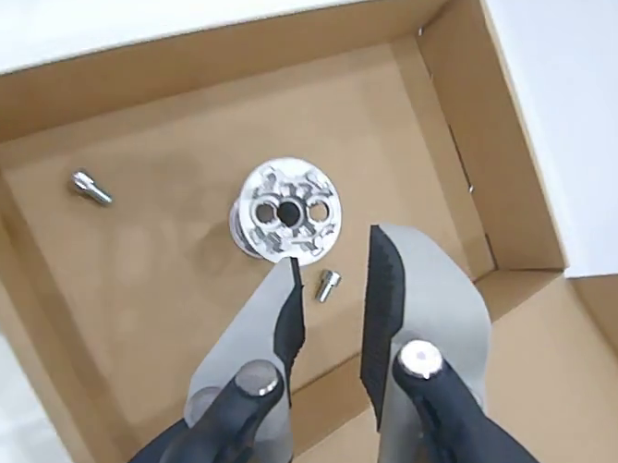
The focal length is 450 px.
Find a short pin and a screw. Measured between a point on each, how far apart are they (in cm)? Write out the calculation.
Short pin: pixel (327, 285), depth ~ 30.0 cm
Screw: pixel (90, 189), depth ~ 23.4 cm
Difference in the image plane ~ 13.6 cm
Depth difference = 30.0 - 23.4 = 6.6 cm
Straight-line distance = sqrt(difference in the image plane**2 + depth difference**2) = sqrt(13.6**2 + 6.6**2) = 15.1 cm
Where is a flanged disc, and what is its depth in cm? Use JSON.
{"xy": [283, 213], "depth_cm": 23.9}
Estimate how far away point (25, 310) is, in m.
0.186
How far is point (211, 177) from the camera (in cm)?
27.0
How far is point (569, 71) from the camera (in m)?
1.384
